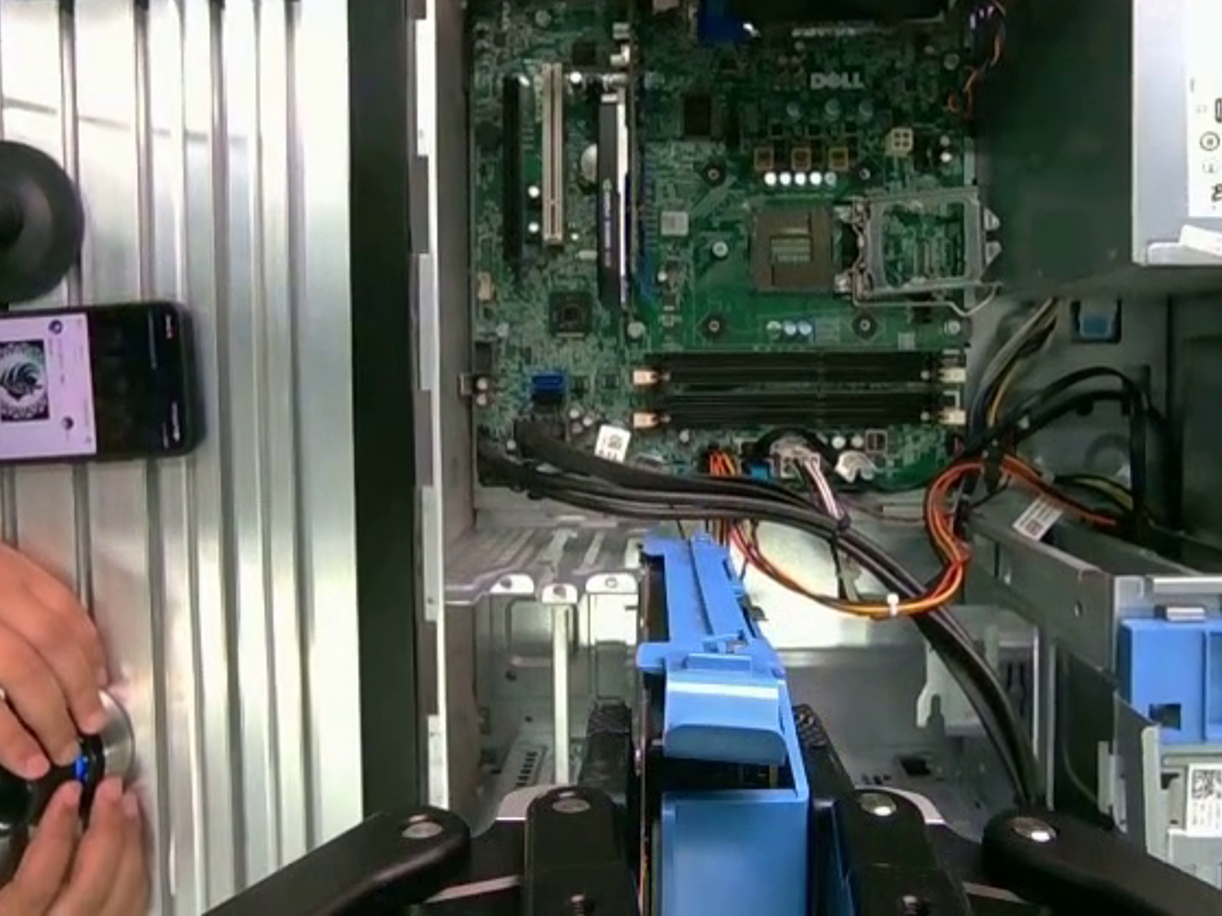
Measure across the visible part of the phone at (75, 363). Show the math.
Actual span ≈ 7.8 cm
Edge pixels: (73, 310), (80, 460)
Span in the image = √((80 − 73)² + (460 − 310)²) = 150 px
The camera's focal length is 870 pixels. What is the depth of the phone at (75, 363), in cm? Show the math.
Distance from the camera = focal length × actual span ÷ span in the image = 870 × 7.8 ÷ 150 = 45.2 cm
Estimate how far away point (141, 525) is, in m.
0.46
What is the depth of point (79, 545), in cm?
46.0
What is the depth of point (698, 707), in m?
0.12
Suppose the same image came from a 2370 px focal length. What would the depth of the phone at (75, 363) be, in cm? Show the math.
Distance from the camera = focal length × actual span ÷ span in the image = 2370 × 7.8 ÷ 150 = 123.2 cm
